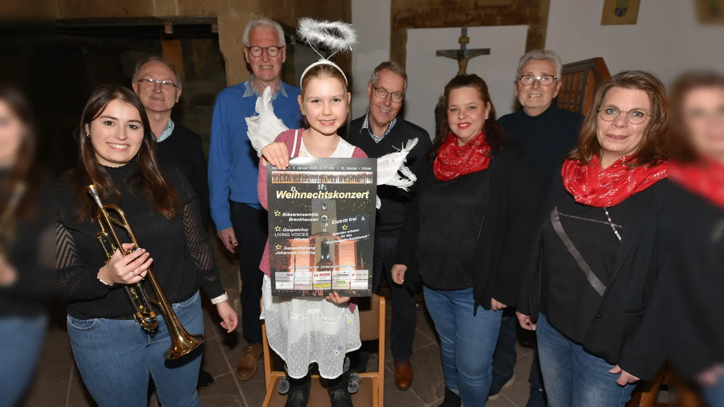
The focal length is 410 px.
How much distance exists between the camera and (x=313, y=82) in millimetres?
1497

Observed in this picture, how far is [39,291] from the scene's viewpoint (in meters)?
0.33

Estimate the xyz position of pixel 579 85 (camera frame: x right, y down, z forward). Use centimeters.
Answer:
(211, -114, 393)

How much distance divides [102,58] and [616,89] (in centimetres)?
568

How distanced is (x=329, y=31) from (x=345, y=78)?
0.34m

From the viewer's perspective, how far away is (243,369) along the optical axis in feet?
10.1

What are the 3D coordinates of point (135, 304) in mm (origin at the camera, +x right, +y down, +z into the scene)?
(-905, 402, 1617)

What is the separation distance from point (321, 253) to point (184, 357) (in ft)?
2.97

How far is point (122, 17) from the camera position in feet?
11.7

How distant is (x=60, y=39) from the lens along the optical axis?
4.24 meters

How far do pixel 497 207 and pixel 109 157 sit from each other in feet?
5.63

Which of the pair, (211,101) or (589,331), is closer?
(589,331)

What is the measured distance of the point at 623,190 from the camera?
1.54 m

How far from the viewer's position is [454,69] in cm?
597

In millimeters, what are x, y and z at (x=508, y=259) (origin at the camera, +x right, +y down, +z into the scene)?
(732, 278, 2020)

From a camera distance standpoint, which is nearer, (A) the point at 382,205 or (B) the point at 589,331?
(B) the point at 589,331

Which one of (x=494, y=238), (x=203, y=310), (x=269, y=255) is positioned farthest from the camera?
(x=203, y=310)

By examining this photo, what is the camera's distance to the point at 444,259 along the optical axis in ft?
7.01

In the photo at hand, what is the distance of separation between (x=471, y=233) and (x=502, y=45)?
182 inches

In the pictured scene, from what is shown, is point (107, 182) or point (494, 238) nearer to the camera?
point (107, 182)

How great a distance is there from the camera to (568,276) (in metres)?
1.72

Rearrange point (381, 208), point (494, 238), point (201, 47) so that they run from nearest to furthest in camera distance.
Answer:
1. point (494, 238)
2. point (381, 208)
3. point (201, 47)

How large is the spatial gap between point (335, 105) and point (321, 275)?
65 centimetres
